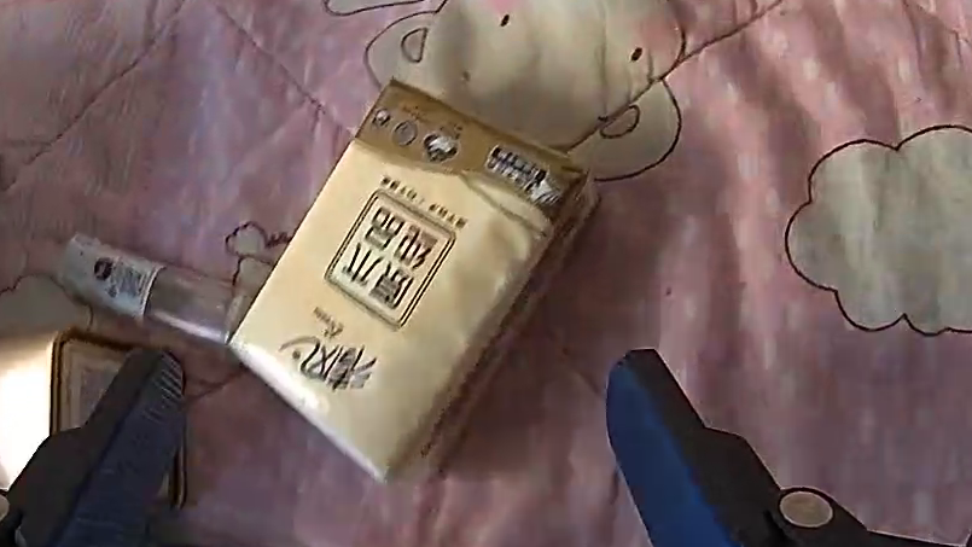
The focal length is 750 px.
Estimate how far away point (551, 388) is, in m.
0.15
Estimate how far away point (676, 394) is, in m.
0.10
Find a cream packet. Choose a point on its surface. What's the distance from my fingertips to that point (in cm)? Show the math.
Where the fingertips would meet: at (398, 369), depth ≈ 12.9 cm
Cream packet: at (409, 263), depth ≈ 14.9 cm
Forward = object depth − fingertip depth = 14.9 − 12.9 = 2.0 cm
Right of the fingertips ≈ 0.2 cm
Down from the fingertips ≈ -1.7 cm
Distance = √(forward² + right² + down²) = √(2.0² + 0.2² + (-1.7)²) = 2.6 cm
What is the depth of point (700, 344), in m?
0.14
